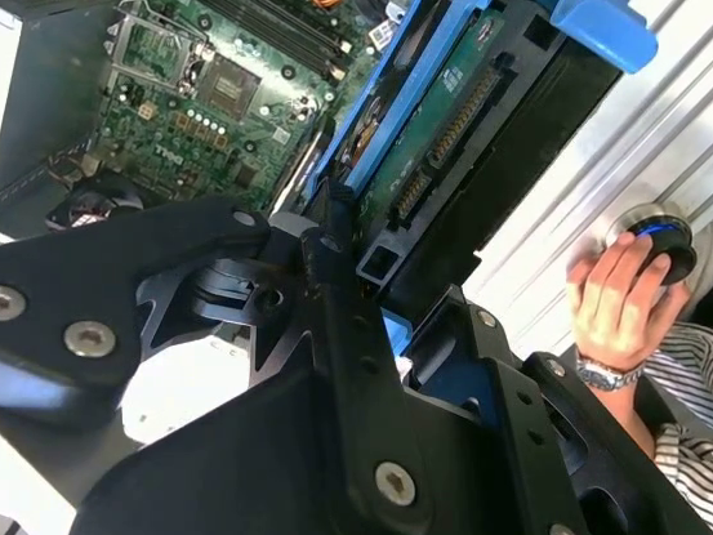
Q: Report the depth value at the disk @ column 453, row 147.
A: Roughly 12.1 cm.
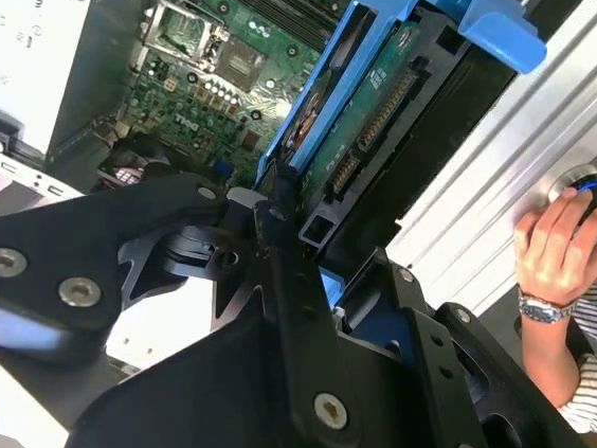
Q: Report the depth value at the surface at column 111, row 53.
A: Roughly 35.2 cm.
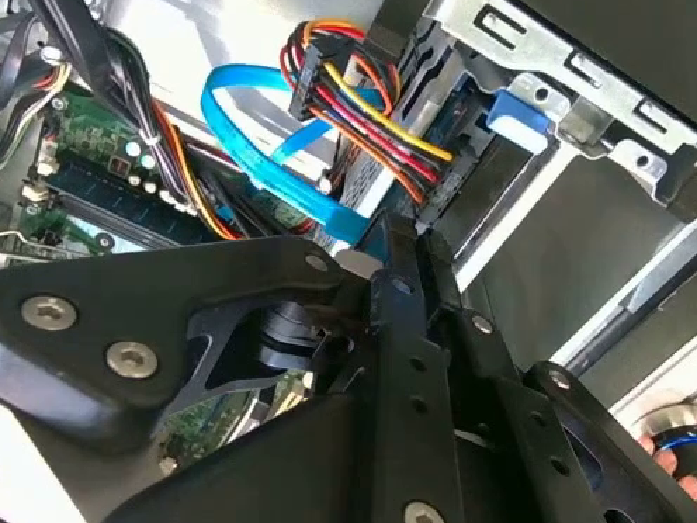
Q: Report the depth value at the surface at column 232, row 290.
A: Roughly 9.7 cm.
